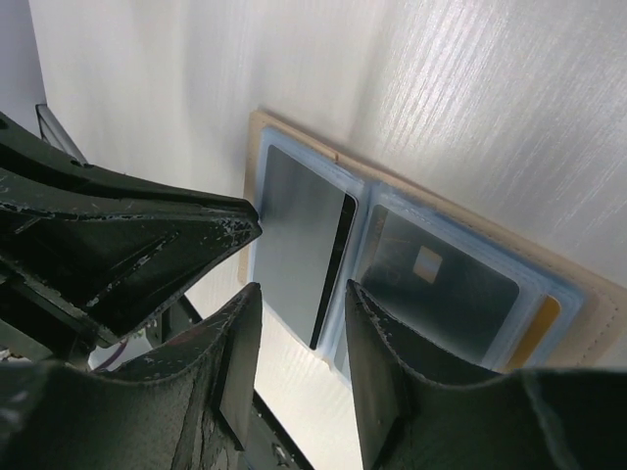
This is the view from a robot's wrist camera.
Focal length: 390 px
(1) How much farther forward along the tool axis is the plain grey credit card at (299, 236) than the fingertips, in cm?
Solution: 3.3 centimeters.
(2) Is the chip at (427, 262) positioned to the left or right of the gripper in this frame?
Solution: Right.
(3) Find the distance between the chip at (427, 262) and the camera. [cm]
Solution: 12.7 centimeters.
